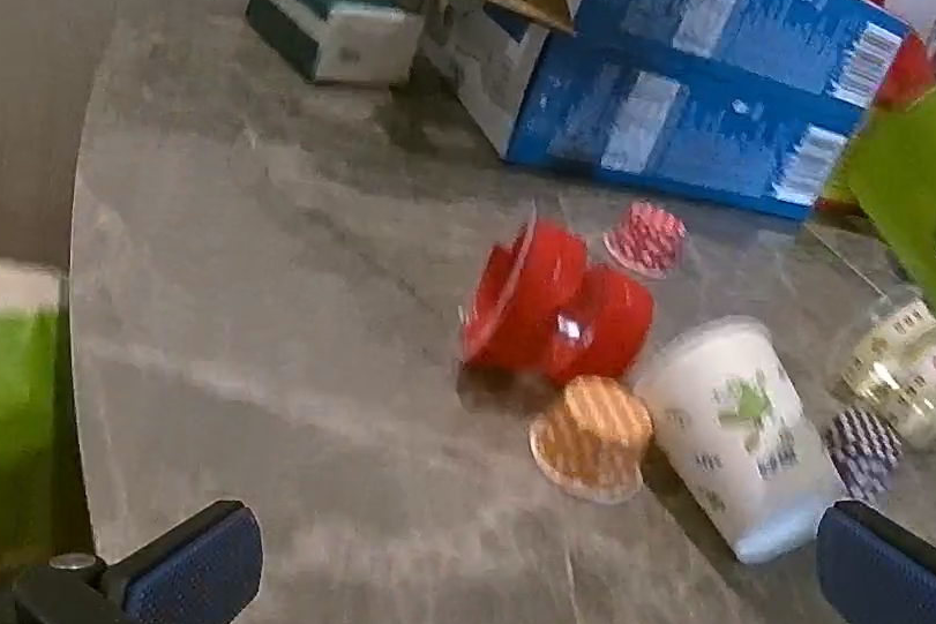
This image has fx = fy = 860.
Can I get the width of the white paper cup seen at column 732, row 428?
a. 0.026m
b. 0.056m
b
Compute the real length of the white paper cup seen at column 732, row 428.
a. 0.033m
b. 0.056m
c. 0.168m
d. 0.097m
d
i need the depth for the white paper cup seen at column 732, row 428
a. 0.322m
b. 0.469m
a
